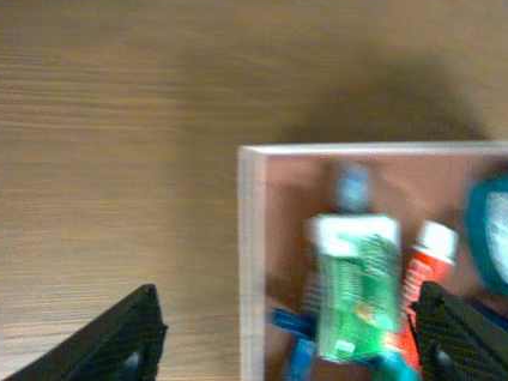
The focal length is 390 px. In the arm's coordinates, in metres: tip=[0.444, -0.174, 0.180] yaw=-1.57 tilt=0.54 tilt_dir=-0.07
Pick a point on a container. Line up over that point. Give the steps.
Container: pixel (425, 171)
Where the gripper would land: (278, 234)
Offset right in the picture ~ 0.109 m
Offset up in the picture ~ 0.048 m
Picture right, in the arm's axes = (cos(yaw), sin(yaw)) = (cos(-1.57), sin(-1.57)) = (0.001, -1.000)
Picture up, in the arm's axes = (-sin(yaw), cos(yaw)) = (1.000, 0.001)
Move = offset right * picture right + offset up * picture up = 0.109 * (0.001, -1.000) + 0.048 * (1.000, 0.001) = (0.048, -0.109) m
New position = tip + move = (0.444, -0.174) + (0.048, -0.109) = (0.492, -0.283) m
Length of the move = sqrt(0.048**2 + (-0.109)**2) = 0.119 m
Lined up before moving (within 0.02 m)? 0.119 >= 0.02, so no
